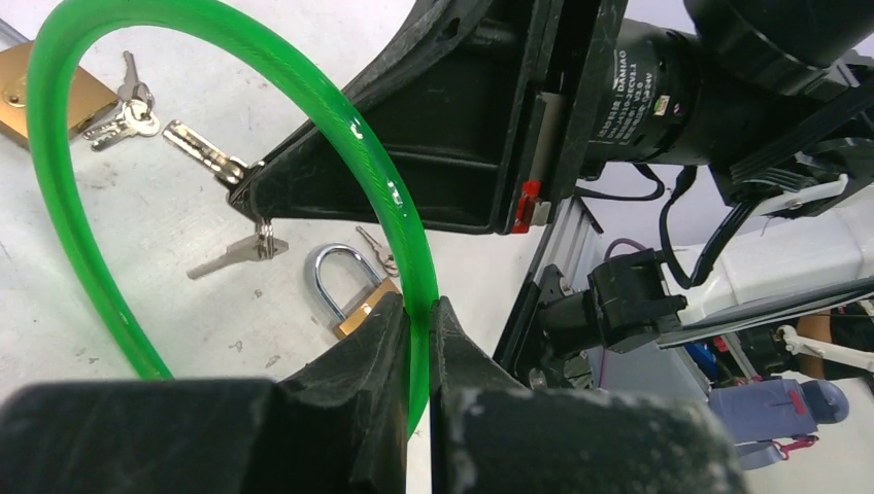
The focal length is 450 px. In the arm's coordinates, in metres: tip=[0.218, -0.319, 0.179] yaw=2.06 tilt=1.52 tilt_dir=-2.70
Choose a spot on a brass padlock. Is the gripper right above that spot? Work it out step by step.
Brass padlock: at (92, 97)
Where the gripper would land: (220, 403)
Offset right in the picture ≈ -0.123 m
Offset up in the picture ≈ 0.141 m
Picture right, in the arm's axes = (cos(yaw), sin(yaw)) = (cos(2.06), sin(2.06)) = (-0.470, 0.883)
Picture up, in the arm's axes = (-sin(yaw), cos(yaw)) = (-0.883, -0.470)
Move = offset right × picture right + offset up × picture up = -0.123 × (-0.470, 0.883) + 0.141 × (-0.883, -0.470) = (-0.067, -0.175) m
New position = tip + move = (0.218, -0.319) + (-0.067, -0.175) = (0.151, -0.494) m
Distance to move = √((-0.067)² + (-0.175)²) = 0.187 m
Lined up (within 0.02 m)? 0.187 ≥ 0.02, so no
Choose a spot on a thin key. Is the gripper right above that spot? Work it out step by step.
Thin key: at (132, 77)
Where the gripper would land: (220, 403)
Offset right in the picture ≈ -0.113 m
Offset up in the picture ≈ 0.181 m
Picture right, in the arm's axes = (cos(yaw), sin(yaw)) = (cos(2.06), sin(2.06)) = (-0.470, 0.883)
Picture up, in the arm's axes = (-sin(yaw), cos(yaw)) = (-0.883, -0.470)
Move = offset right × picture right + offset up × picture up = -0.113 × (-0.470, 0.883) + 0.181 × (-0.883, -0.470) = (-0.107, -0.185) m
New position = tip + move = (0.218, -0.319) + (-0.107, -0.185) = (0.111, -0.504) m
Distance to move = √((-0.107)² + (-0.185)²) = 0.214 m
Lined up (within 0.02 m)? 0.214 ≥ 0.02, so no
